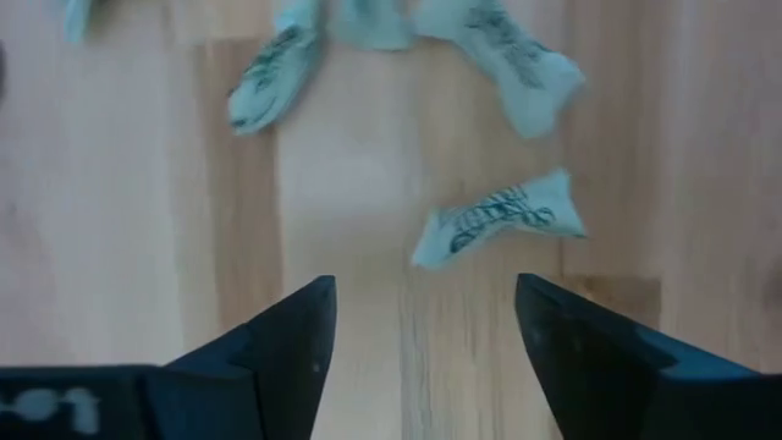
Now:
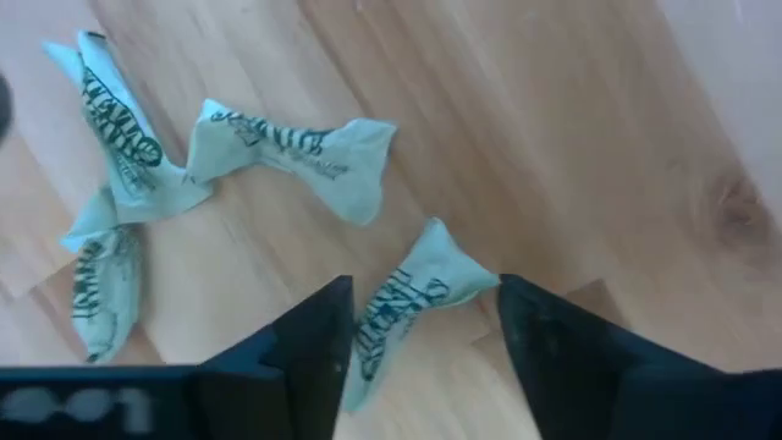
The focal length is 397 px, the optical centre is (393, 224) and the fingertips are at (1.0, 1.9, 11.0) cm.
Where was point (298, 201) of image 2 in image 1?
[472, 92]
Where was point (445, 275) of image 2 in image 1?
[555, 210]
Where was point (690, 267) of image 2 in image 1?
[730, 305]
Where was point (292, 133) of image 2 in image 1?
[523, 34]
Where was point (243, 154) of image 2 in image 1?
[460, 30]
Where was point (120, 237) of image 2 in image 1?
[315, 39]
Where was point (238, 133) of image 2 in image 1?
[472, 10]
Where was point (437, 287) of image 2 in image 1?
[546, 214]
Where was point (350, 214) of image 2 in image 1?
[520, 123]
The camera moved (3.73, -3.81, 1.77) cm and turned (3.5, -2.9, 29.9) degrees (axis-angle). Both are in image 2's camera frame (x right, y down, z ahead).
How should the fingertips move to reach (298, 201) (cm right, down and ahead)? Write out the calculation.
Same point in image 1: (472, 92)
Lens distortion: small
Without the rotation = (472, 92) rotated by (-3.5, 2.9, -29.9) degrees = (421, 90)
Disparity in x = 421 - 298 = 123 px
Pixels from centre = 421 - 393 = 28 px
Depth = (focal length * move right - pixels from centre * move ahead) / disparity = (397 * 3.73 - 28 * 1.77) / 123 = (1480.81 - 49.56) / 123 = 1431.25 / 123 = 11.6 cm
Right of the camera = (x - centre x) * depth / focal length = (298 - 393) * 11.6 / 397 = -2.8 cm
Down from the camera = (y - centre y) * depth / focal length = (201 - 224) * 11.6 / 397 = -0.7 cm
From the fingertips = (right, down, depth) - fingertips = (-2.8, -0.7, 11.6) - (1.0, 1.9, 11.0) = (-3.8, -2.6, 0.6) cm
Would the fingertips close on that exact spot? no
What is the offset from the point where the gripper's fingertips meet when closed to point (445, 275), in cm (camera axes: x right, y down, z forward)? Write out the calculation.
Same point in image 1: (555, 210)
Lens distortion: small
Without the rotation = (555, 210) rotated by (-3.5, 2.9, -29.9) degrees = (554, 148)
Disparity in y = 148 - 275 = -127 px
Pixels from centre = 148 - 224 = -76 px
Depth = (focal length * move down - pixels from centre * move ahead) / disparity = (397 * (-3.81) - (-76) * 1.77) / (-127) = (-1512.57 - (-134.52)) / (-127) = -1378.05 / (-127) = 10.9 cm
Right of the camera = (x - centre x) * depth / focal length = (445 - 393) * 10.9 / 397 = 1.4 cm
Down from the camera = (y - centre y) * depth / focal length = (275 - 224) * 10.9 / 397 = 1.4 cm
From the fingertips = (right, down, depth) - fingertips = (1.4, 1.4, 10.9) - (1.0, 1.9, 11.0) = (0.4, -0.5, -0.1) cm
Would the fingertips close on that exact spot? yes
